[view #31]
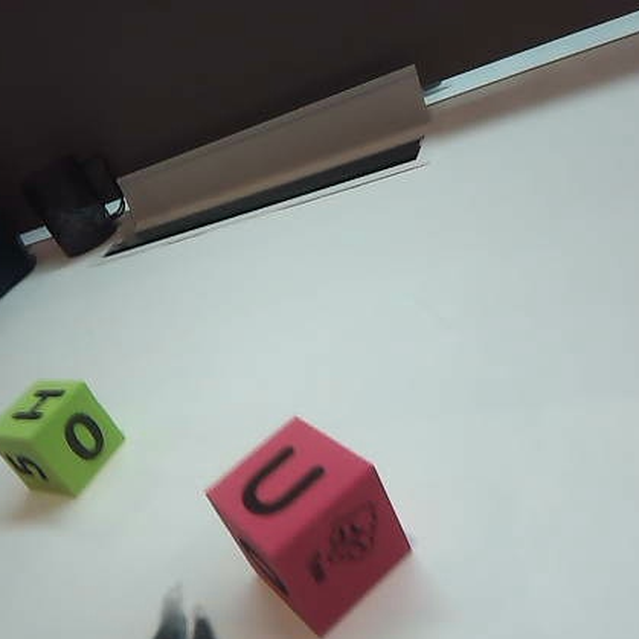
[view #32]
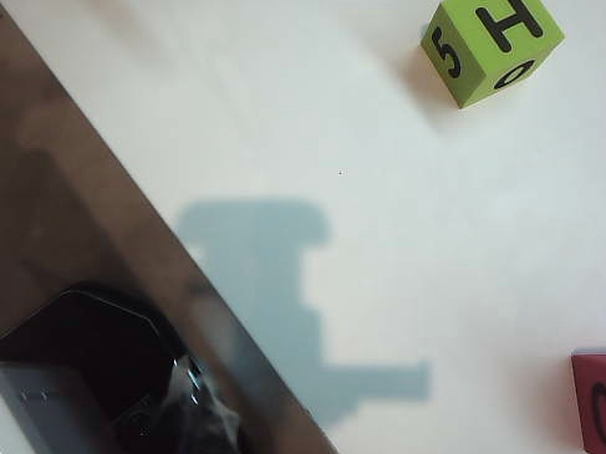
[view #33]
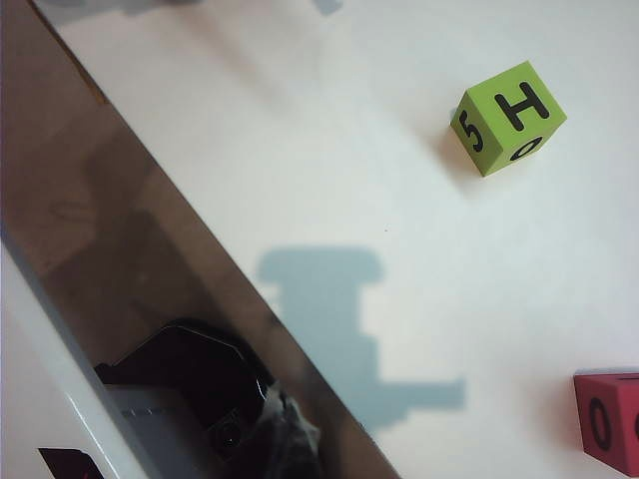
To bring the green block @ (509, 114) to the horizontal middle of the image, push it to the left.
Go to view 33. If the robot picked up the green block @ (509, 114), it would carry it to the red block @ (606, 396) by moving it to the right in the frame.
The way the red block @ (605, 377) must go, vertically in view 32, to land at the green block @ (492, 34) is up.
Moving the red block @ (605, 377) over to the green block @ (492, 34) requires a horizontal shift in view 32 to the left.
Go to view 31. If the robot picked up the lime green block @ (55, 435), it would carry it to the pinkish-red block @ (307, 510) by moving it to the right in the frame.
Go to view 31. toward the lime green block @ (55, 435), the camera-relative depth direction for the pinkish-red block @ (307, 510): farther
